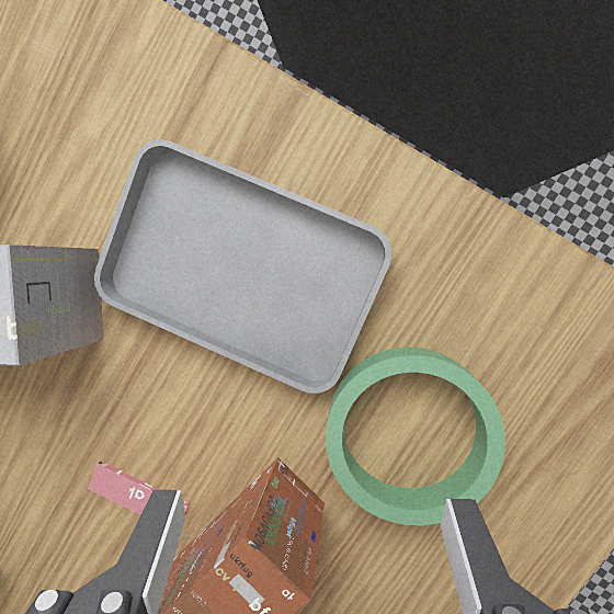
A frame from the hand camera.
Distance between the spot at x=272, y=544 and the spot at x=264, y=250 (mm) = 151
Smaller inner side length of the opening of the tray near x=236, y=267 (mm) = 91
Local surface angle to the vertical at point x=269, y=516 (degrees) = 0
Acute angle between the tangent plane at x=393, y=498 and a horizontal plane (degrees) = 90
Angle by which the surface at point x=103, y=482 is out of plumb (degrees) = 90
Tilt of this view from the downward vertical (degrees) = 9
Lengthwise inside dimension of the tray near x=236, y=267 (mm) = 145
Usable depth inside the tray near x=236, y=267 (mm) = 14
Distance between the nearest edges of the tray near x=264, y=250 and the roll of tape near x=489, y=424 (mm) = 4
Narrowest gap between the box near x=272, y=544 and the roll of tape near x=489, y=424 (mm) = 23
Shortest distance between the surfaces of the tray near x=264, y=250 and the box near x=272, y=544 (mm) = 50
